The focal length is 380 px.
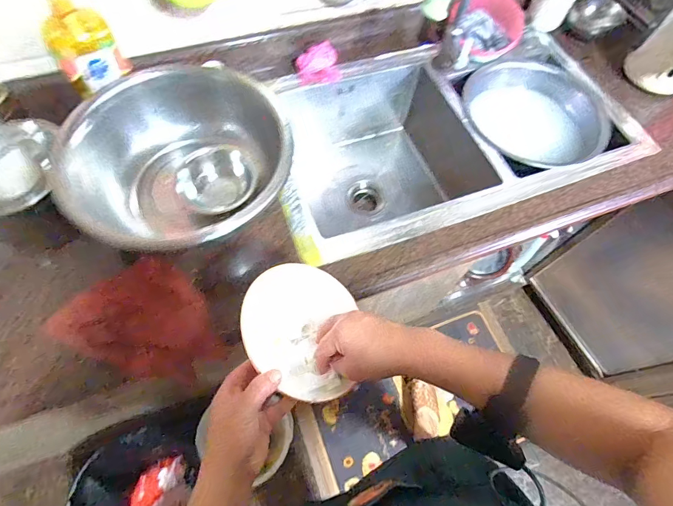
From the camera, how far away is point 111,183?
0.668 metres

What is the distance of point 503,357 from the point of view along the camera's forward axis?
1.191 ft

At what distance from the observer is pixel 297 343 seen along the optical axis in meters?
0.489

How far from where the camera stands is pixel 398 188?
107.7 cm

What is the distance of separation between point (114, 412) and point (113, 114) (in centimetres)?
84.4

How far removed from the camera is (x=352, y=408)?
4.395 feet

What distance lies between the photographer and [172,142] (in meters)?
0.732

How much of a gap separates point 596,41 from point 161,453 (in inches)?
66.05

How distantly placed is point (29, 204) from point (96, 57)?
306mm

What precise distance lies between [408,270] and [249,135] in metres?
0.404

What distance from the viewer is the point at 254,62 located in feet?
3.022

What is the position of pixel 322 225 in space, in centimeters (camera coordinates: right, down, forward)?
(-3.8, -7.2, 101.1)

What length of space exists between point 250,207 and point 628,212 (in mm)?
1654

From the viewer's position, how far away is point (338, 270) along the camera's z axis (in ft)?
2.236

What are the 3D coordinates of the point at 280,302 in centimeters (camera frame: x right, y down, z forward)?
(-7.2, 6.4, 49.2)

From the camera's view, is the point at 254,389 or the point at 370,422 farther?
the point at 370,422

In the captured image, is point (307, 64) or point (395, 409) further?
point (395, 409)

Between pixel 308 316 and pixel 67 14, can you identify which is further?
pixel 67 14

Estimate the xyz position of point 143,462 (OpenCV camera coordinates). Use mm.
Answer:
(-557, 602, 1089)

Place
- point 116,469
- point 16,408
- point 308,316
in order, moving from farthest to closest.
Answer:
point 116,469, point 16,408, point 308,316

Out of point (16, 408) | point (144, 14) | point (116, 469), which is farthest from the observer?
point (116, 469)

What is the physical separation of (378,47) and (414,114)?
0.276 metres

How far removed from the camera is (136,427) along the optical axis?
109.9 cm
